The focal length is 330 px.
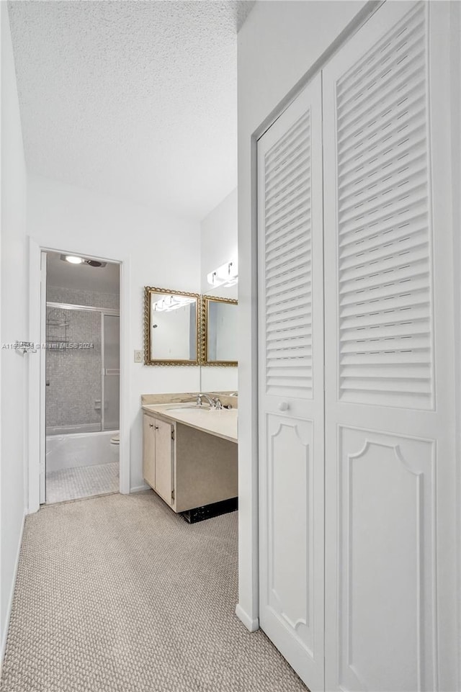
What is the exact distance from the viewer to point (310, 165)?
107cm

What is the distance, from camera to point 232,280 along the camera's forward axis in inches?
112

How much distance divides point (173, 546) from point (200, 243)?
260 centimetres

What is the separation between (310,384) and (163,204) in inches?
100

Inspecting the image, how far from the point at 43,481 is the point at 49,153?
8.02 ft

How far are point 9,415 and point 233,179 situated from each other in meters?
2.23

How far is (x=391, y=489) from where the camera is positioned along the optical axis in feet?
2.63

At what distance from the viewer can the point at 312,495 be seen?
1.05 meters

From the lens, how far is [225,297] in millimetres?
3084

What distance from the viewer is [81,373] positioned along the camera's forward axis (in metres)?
4.96

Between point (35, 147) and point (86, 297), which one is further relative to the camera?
point (86, 297)

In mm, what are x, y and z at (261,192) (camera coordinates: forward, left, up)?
(1338, -124, 623)

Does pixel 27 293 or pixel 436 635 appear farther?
pixel 27 293

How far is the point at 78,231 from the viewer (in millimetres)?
2682

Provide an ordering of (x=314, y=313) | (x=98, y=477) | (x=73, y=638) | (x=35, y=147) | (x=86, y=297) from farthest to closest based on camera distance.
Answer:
1. (x=86, y=297)
2. (x=98, y=477)
3. (x=35, y=147)
4. (x=73, y=638)
5. (x=314, y=313)

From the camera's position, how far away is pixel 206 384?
10.5ft

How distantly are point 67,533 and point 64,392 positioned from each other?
3.13m

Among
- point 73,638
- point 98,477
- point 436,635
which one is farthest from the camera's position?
point 98,477

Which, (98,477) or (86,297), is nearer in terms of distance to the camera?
(98,477)

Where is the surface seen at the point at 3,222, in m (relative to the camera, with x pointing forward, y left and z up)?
(1.34, 0.92, 0.50)

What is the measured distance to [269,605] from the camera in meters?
1.27

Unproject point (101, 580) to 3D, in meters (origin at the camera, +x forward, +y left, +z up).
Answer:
(1.66, 0.65, -1.18)

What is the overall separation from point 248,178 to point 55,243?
188 cm
